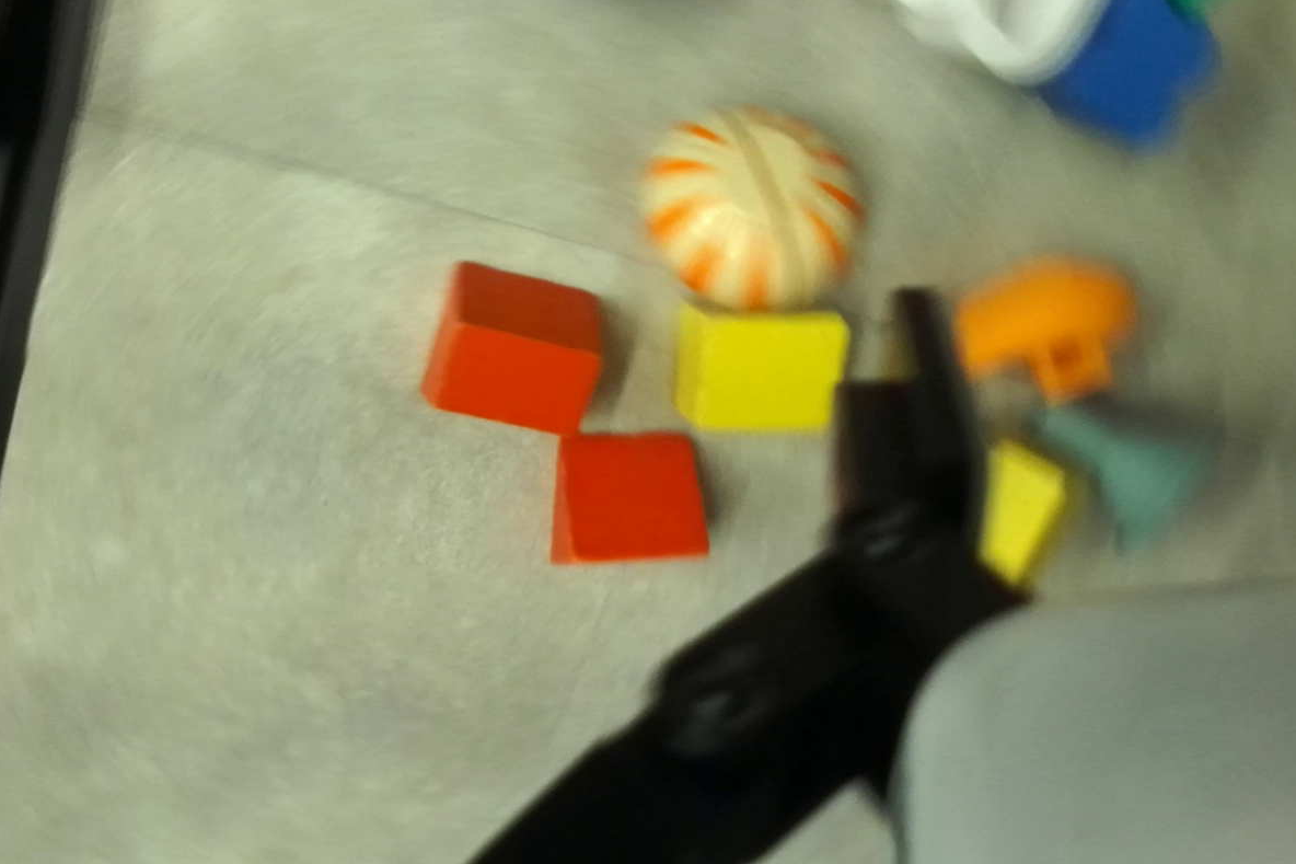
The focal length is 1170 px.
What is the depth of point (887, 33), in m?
0.336
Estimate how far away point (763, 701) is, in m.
0.099
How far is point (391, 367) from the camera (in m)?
0.328
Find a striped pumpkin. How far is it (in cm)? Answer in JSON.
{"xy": [752, 209], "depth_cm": 29.3}
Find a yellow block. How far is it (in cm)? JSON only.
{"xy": [762, 369], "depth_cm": 32.1}
